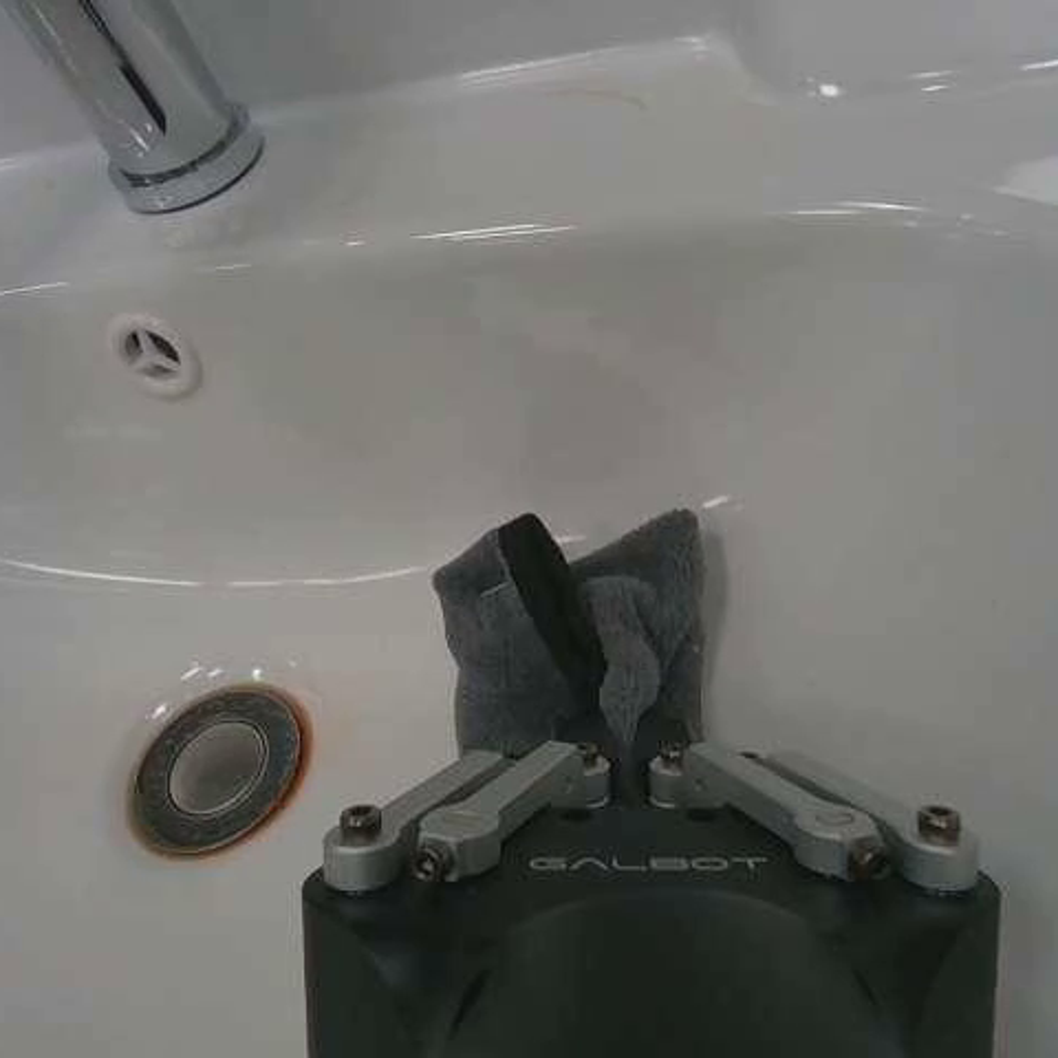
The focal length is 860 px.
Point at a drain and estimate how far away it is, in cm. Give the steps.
Pixel: (221, 770)
Edge pixels: (148, 842), (288, 702)
Size in the image = sqrt((288 - 148)^2 + (842 - 702)^2) = 198 px
True size ≈ 6.2 cm
Depth = focal length * true size / size in the image = 860 * 6.2 / 198 = 26.9 cm
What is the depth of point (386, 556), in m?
0.288
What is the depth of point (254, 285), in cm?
23.7
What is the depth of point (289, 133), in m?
0.263
